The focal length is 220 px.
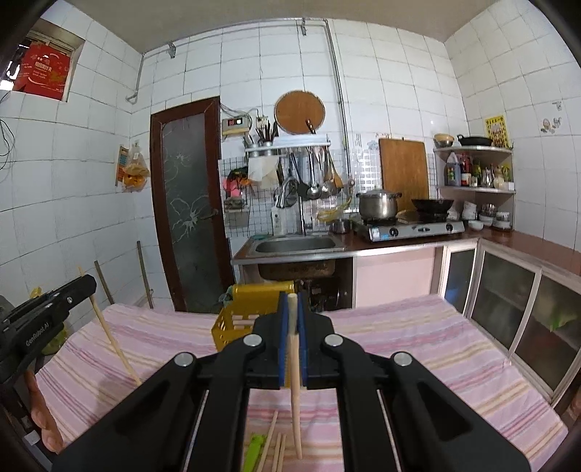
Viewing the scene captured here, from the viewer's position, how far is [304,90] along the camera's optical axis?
1445mm

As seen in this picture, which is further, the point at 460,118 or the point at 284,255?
the point at 460,118

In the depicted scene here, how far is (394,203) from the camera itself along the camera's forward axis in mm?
1224

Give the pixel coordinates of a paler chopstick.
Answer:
(295, 392)

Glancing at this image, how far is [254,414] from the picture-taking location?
0.853ft

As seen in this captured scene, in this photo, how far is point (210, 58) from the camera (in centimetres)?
135.8

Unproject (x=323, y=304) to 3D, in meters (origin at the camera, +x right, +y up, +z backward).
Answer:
(0.225, -0.460, -1.508)

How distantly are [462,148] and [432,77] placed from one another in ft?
2.70

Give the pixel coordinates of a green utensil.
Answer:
(254, 450)

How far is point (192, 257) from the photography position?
5.708ft

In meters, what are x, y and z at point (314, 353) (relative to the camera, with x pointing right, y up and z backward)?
(0.008, -0.042, -0.075)

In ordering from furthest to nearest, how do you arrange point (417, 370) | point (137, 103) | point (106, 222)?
point (137, 103)
point (106, 222)
point (417, 370)

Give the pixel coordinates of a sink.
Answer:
(300, 247)

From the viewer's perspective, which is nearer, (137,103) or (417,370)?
(417,370)

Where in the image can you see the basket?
(236,320)

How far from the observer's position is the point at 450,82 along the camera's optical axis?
1.38 metres

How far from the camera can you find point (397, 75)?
4.593ft

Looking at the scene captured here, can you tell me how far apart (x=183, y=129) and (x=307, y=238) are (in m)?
1.32

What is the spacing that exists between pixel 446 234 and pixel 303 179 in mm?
1027

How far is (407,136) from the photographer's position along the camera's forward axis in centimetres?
151.6

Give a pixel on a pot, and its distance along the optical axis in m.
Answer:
(380, 205), 1.220 m

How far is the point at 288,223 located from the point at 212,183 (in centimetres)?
65.5
